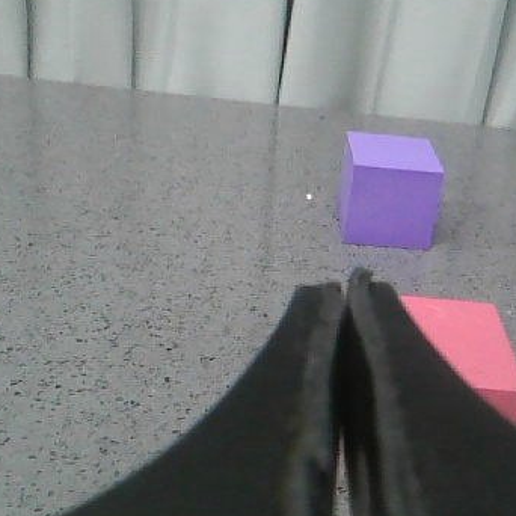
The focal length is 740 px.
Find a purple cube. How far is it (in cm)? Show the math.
Position in the image: (390, 190)
Opposite edges: (386, 247), (396, 136)
Apparent size = sqrt((396 - 386)^2 + (247 - 136)^2) = 111 px
Real size: about 7.9 cm
Depth = focal length * real size / apparent size = 740 * 7.9 / 111 = 52.7 cm
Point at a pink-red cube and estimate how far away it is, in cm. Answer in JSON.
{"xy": [469, 350], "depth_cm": 31.9}
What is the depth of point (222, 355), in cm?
38.5
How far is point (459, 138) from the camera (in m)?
0.71
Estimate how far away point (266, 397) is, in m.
0.08
